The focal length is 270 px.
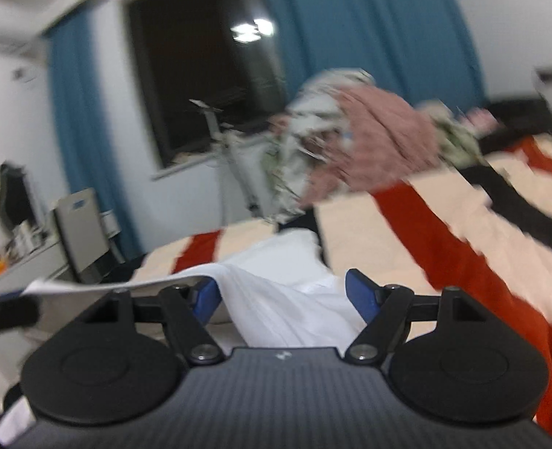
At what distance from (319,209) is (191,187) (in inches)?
51.67

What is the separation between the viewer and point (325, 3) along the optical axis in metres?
1.230

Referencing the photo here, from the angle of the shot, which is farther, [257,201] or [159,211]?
[159,211]

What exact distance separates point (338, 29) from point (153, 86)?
129.3 centimetres

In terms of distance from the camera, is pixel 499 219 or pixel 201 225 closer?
pixel 499 219

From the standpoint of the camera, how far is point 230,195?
4.989 ft

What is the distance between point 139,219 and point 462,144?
6.648ft

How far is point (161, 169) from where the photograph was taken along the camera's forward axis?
1.677m

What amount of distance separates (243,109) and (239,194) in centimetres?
60.0

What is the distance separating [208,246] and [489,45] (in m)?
2.030

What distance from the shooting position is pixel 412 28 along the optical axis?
1235 millimetres

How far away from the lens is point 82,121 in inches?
55.90

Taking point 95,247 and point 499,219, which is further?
point 95,247

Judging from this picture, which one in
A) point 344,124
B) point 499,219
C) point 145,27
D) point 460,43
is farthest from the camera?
point 145,27

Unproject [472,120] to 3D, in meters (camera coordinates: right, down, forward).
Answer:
(1.090, -0.560, 1.122)

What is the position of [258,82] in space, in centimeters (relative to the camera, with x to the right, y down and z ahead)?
(-11.9, -92.4, 159.5)

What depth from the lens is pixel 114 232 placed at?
1.575 metres

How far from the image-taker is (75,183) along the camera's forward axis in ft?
5.061

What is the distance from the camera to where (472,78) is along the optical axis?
4.260ft

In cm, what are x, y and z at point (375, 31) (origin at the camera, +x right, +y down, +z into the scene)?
(62.2, -120.8, 128.9)

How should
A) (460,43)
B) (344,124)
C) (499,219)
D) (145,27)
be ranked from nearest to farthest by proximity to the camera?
1. (499,219)
2. (344,124)
3. (460,43)
4. (145,27)

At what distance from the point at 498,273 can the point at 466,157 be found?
3.243ft

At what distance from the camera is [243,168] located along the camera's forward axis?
4.495 feet
